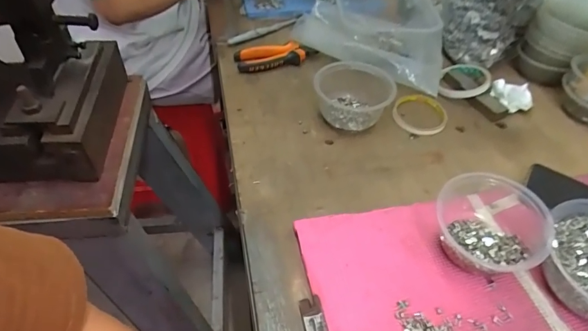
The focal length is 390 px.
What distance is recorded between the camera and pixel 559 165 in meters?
0.571

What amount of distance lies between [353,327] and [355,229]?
4.46 inches

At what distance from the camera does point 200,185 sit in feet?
3.082

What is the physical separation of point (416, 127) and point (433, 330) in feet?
1.019

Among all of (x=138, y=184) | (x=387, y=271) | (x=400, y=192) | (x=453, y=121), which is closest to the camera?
(x=387, y=271)

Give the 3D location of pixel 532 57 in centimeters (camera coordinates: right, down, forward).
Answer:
(39.9, -18.1, 66.2)

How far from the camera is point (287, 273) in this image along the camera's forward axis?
426 mm

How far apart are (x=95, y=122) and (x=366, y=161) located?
0.415 metres

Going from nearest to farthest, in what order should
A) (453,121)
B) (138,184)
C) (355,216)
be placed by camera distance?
(355,216)
(453,121)
(138,184)

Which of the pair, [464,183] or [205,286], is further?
[205,286]

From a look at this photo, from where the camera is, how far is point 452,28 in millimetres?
691

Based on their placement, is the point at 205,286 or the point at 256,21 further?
the point at 205,286

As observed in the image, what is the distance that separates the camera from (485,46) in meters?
0.684

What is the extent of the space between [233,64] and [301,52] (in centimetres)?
11.9

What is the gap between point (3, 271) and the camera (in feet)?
0.870

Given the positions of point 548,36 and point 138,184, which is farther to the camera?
point 138,184

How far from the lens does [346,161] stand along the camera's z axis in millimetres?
541

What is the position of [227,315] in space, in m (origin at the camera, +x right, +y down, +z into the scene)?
(-0.175, 0.393, 1.035)

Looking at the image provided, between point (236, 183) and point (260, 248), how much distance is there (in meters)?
0.101

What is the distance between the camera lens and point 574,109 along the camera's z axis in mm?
616

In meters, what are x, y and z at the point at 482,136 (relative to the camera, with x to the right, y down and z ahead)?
(0.285, -0.043, 0.596)

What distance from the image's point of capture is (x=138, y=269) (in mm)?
614

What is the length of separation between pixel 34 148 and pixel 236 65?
1.064ft
